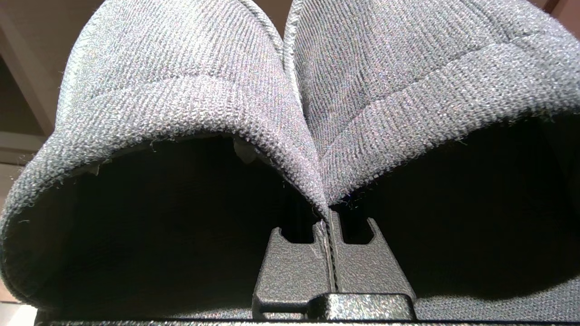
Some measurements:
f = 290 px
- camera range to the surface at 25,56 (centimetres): 72
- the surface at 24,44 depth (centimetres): 72
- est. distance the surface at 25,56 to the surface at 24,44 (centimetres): 3
